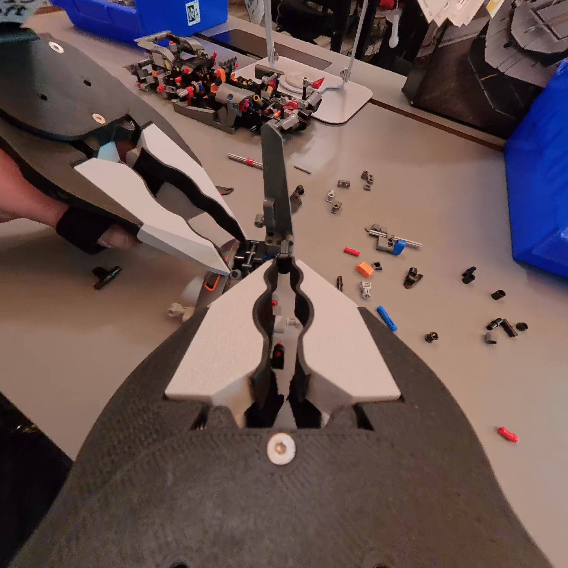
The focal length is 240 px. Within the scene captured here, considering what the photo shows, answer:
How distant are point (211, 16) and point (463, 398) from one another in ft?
2.658

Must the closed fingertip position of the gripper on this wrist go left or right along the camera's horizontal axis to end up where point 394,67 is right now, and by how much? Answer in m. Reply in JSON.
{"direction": "right", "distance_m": 0.457}

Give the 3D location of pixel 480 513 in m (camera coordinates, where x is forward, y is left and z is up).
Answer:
(0.044, -0.037, -0.043)

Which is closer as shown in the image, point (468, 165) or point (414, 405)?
point (414, 405)

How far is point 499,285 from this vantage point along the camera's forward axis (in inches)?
9.41

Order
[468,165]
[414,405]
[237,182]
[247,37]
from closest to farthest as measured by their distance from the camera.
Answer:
[414,405] < [237,182] < [468,165] < [247,37]

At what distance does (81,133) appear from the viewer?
0.128 metres

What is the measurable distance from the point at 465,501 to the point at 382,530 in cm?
1.7

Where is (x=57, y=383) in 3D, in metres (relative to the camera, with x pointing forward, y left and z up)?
(0.159, 0.151, -0.066)

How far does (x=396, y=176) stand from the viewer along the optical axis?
12.55 inches

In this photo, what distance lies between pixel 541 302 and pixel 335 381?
29.0 centimetres

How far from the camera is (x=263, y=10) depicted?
2167 mm

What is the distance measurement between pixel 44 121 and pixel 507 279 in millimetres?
377

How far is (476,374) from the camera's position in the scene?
0.190 meters

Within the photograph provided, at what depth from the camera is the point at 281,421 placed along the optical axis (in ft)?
0.528

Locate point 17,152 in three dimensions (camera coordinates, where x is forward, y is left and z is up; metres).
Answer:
(0.110, 0.123, 0.061)

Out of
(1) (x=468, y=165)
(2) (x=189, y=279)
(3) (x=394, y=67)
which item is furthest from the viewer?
(3) (x=394, y=67)

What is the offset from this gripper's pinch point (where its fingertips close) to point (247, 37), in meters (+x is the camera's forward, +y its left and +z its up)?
(0.380, 0.082, 0.537)

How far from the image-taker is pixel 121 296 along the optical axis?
195 millimetres

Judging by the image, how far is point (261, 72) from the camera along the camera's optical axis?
0.343 m

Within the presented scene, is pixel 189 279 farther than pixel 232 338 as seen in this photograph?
Yes

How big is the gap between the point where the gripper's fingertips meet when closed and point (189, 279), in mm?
101

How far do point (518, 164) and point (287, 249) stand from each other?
38.4 cm

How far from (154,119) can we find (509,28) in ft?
1.603

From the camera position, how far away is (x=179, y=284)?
20.5cm

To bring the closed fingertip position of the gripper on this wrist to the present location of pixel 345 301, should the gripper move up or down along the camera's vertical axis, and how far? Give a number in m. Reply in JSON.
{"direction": "down", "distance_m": 0.022}
